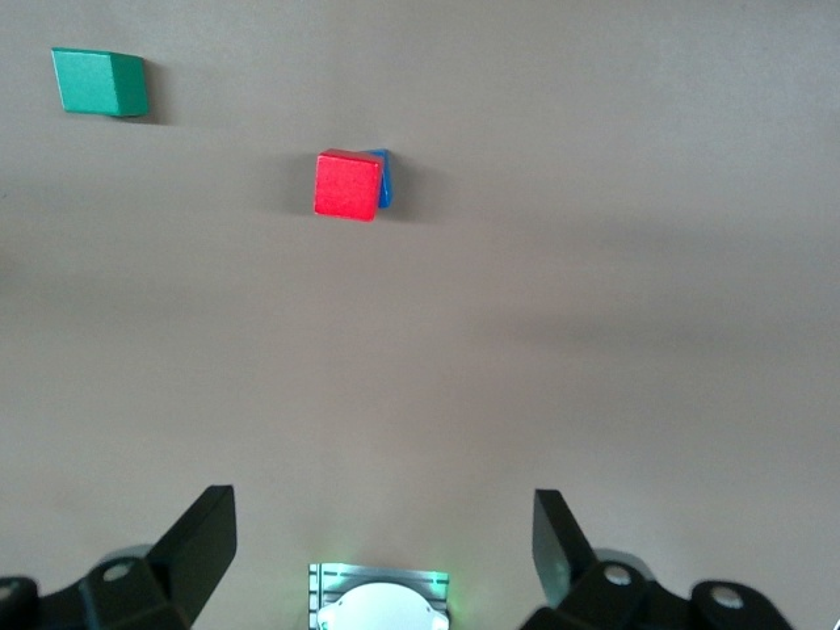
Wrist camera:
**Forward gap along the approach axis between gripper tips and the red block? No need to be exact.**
~27 cm

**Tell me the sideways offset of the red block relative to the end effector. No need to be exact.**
Left: 5 cm

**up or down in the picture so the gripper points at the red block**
Up

